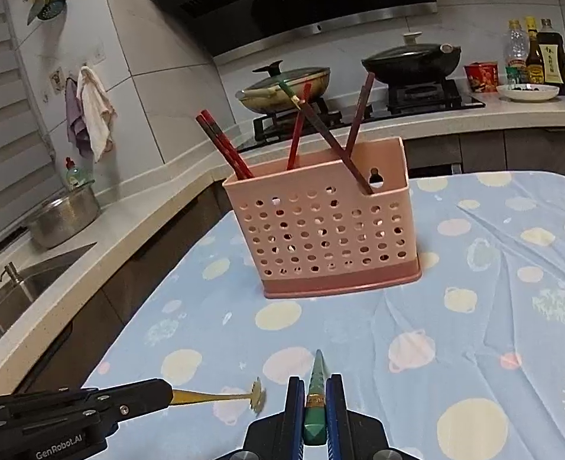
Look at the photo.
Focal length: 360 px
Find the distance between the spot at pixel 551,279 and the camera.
0.300 m.

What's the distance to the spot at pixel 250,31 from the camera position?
1.287 m.

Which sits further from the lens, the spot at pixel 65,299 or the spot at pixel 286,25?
The spot at pixel 286,25.

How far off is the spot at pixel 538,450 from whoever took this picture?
0.162 m.

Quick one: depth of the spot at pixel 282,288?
0.421 m.

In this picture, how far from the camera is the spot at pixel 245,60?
1.429 m.

